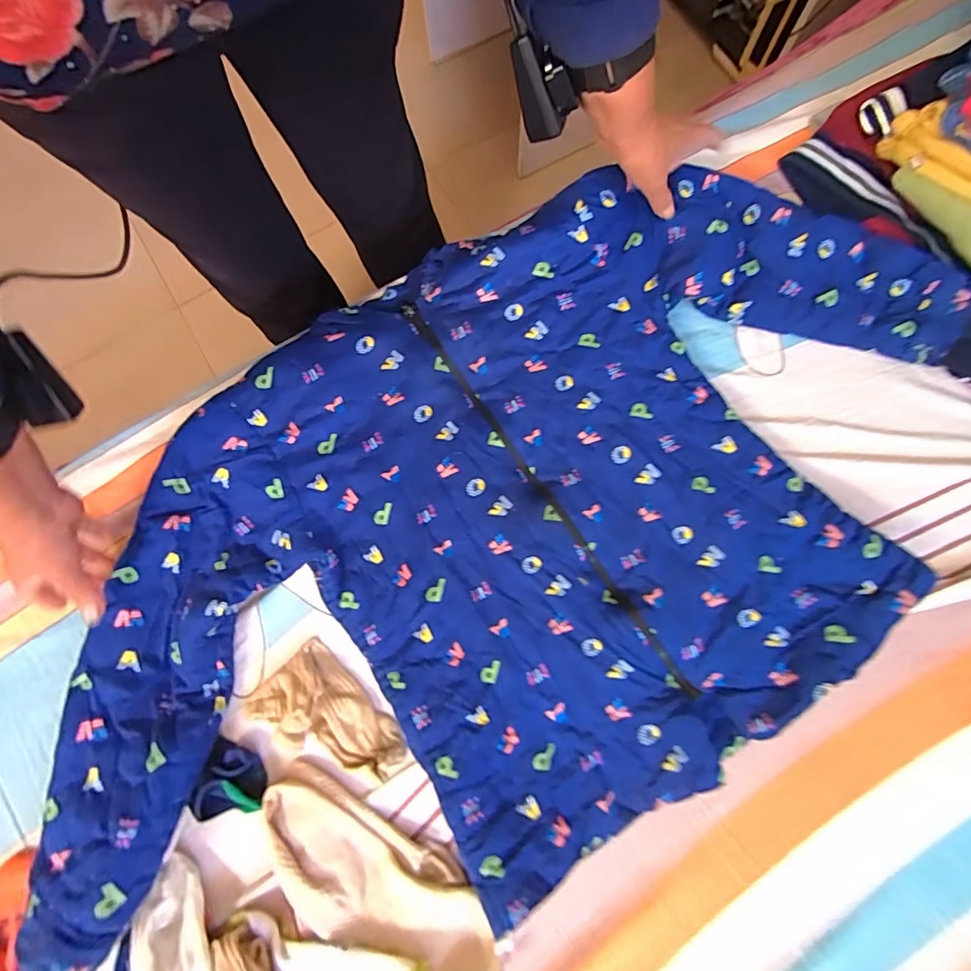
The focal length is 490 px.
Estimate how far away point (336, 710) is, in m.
0.41
